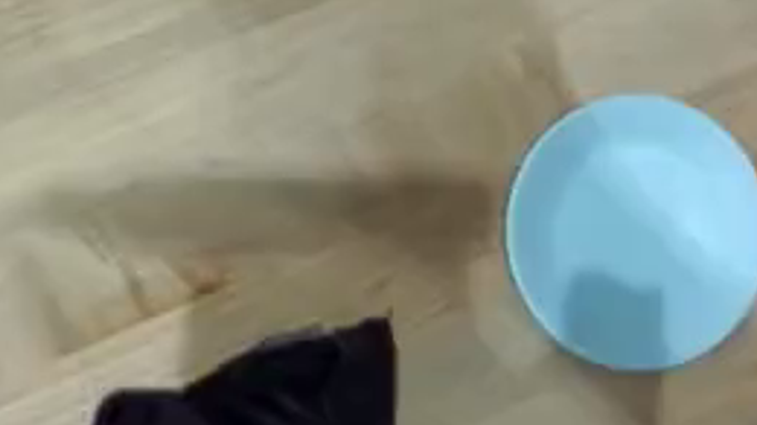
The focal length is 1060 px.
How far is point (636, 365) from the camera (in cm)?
43.9
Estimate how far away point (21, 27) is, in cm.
41.3
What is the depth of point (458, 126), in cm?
43.8
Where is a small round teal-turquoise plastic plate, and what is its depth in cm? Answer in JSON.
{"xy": [641, 240], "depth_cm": 44.4}
